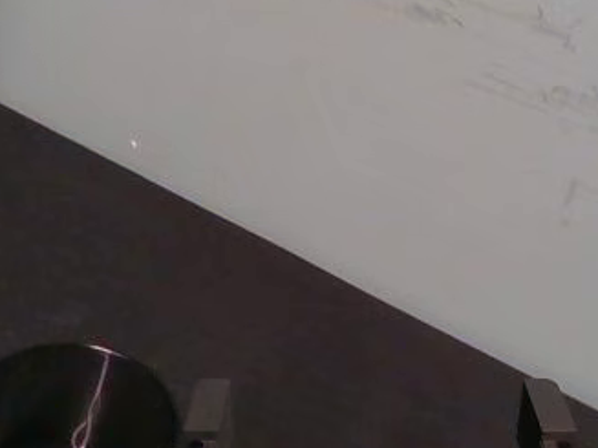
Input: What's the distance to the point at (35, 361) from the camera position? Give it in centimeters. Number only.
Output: 24.5
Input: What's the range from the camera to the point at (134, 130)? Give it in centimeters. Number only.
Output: 47.0
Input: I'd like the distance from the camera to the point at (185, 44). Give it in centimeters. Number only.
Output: 43.4
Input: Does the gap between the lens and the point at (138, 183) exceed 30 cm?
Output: yep
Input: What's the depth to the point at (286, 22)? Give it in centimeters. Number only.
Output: 40.7
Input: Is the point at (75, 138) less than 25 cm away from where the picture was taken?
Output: nope
